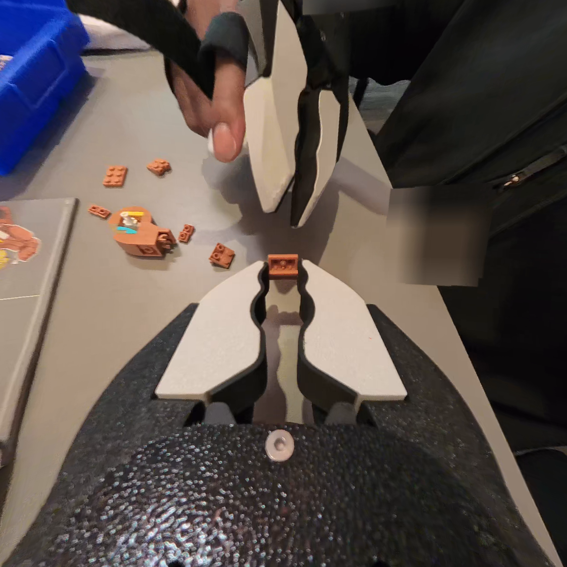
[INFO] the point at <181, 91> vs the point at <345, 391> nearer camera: point at <345, 391>
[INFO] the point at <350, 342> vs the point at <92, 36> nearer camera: point at <350, 342>
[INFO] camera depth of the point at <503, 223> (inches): 7
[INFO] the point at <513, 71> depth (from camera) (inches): 7
